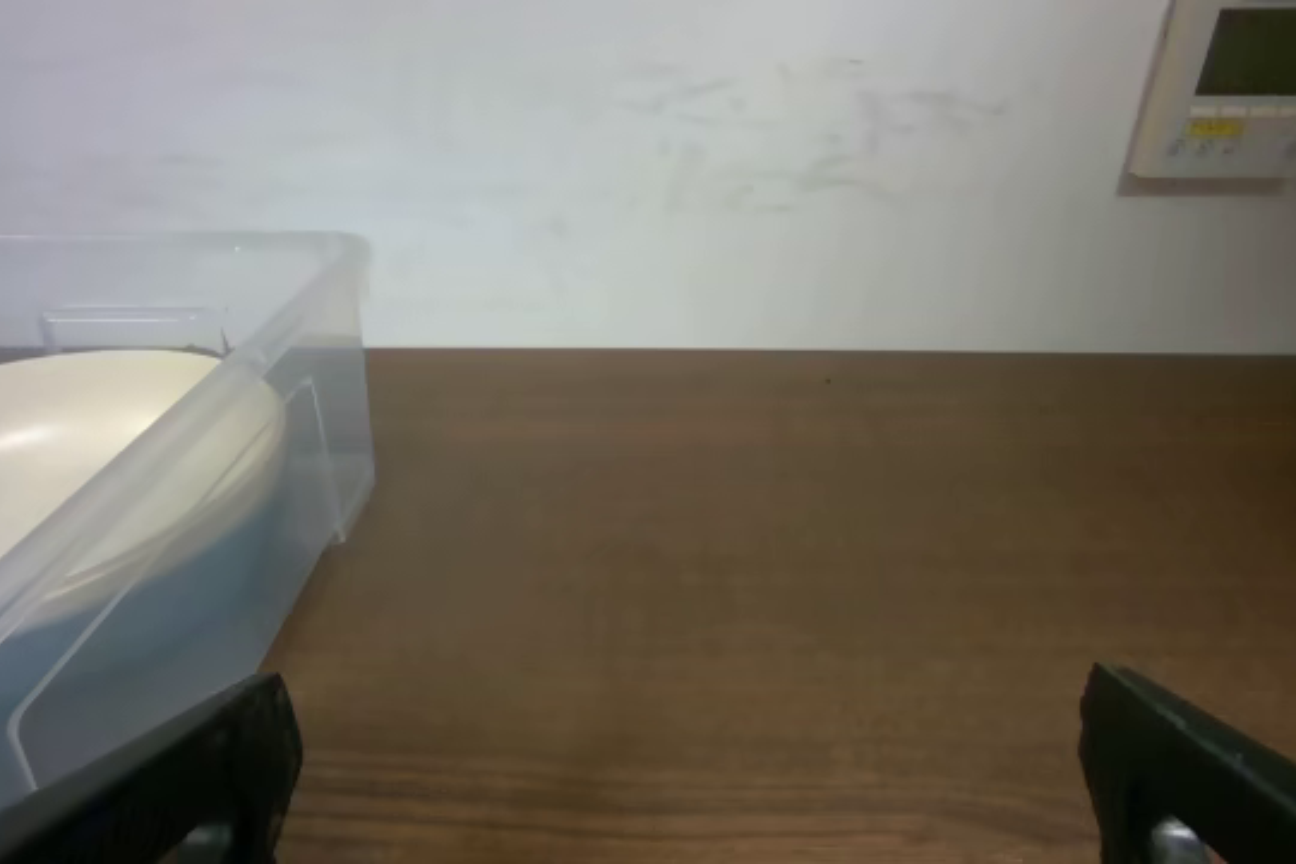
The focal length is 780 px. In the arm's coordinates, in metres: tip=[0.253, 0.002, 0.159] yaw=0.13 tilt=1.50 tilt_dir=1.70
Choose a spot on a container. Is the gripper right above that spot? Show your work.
Container: at (200, 457)
Spot straight below the gripper: below the picture
Error right in the picture ≈ -0.157 m
Error up in the picture ≈ 0.153 m
Picture right, in the arm's axes = (cos(yaw), sin(yaw)) = (cos(0.13), sin(0.13)) = (0.992, 0.130)
Picture up, in the arm's axes = (-sin(yaw), cos(yaw)) = (-0.130, 0.992)
Move = error right · picture right + error up · picture up = -0.157 · (0.992, 0.130) + 0.153 · (-0.130, 0.992) = (-0.176, 0.131) m
Goal = tip + move = (0.253, 0.002) + (-0.176, 0.131) = (0.077, 0.133) m
Distance to move = √((-0.176)² + 0.131²) = 0.219 m
Lined up (within 0.02 m)? 0.219 ≥ 0.02, so no
